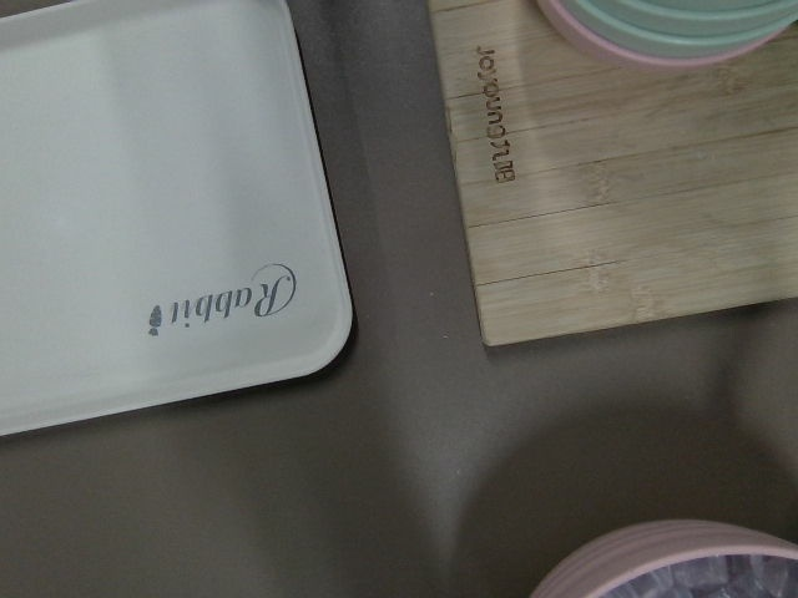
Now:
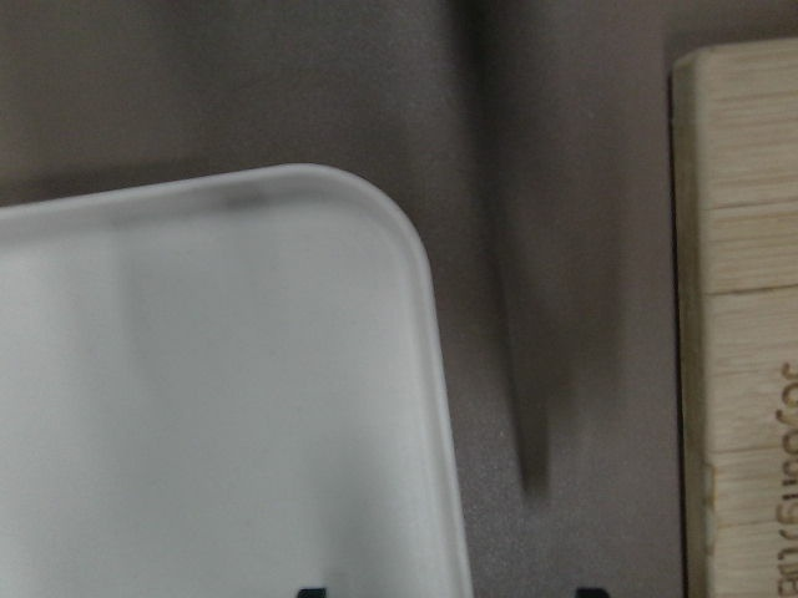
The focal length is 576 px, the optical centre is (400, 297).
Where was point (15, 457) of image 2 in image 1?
[80, 150]
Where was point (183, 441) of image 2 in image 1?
[171, 133]
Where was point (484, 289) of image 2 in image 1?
[327, 35]
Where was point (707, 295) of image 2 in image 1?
[433, 13]
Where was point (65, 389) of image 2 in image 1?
[107, 108]
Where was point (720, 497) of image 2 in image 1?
[454, 125]
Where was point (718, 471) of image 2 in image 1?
[451, 109]
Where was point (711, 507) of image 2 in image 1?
[451, 132]
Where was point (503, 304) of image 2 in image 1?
[338, 42]
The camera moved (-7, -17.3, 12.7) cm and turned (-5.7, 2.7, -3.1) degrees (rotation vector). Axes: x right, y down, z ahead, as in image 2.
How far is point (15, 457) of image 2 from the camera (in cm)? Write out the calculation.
In image 1: (80, 150)
Lens distortion: small
Without the rotation = (80, 150) rotated by (5.7, -2.7, 3.1) degrees = (43, 63)
Shift in y = 63 - 457 = -394 px
Pixels from centre = 63 - 297 = -234 px
Depth = (focal length * move down - pixels from centre * move ahead) / shift = (576 * (-17.3) - (-234) * 12.7) / (-394) = (-9964.8 - (-2971.8)) / (-394) = -6993 / (-394) = 17.7 cm
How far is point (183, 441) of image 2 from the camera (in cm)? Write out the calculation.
In image 1: (171, 133)
Lens distortion: small
Without the rotation = (171, 133) rotated by (5.7, -2.7, 3.1) degrees = (141, 51)
Shift in y = 51 - 441 = -390 px
Pixels from centre = 51 - 297 = -246 px
Depth = (focal length * move down - pixels from centre * move ahead) / shift = (576 * (-17.3) - (-246) * 12.7) / (-390) = (-9964.8 - (-3124.2)) / (-390) = -6840.6 / (-390) = 17.5 cm
